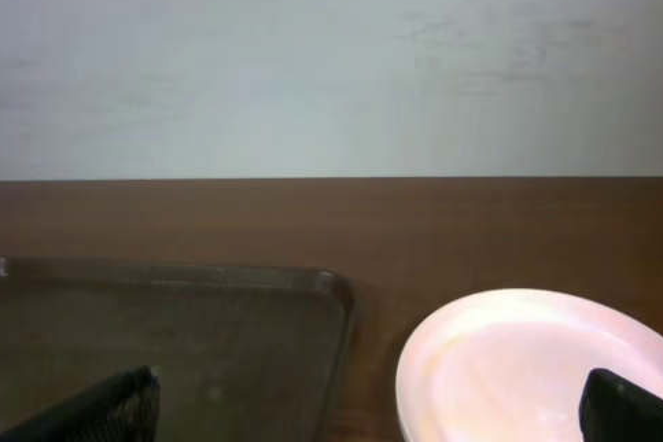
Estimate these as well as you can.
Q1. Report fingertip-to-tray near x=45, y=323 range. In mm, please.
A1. Around 401 mm to the tray.

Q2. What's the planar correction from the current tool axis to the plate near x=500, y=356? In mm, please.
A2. Shift 94 mm right and 144 mm down.

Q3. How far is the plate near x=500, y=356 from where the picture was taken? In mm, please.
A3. It's 315 mm away.

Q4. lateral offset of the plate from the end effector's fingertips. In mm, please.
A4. 94 mm right to line up with the plate.

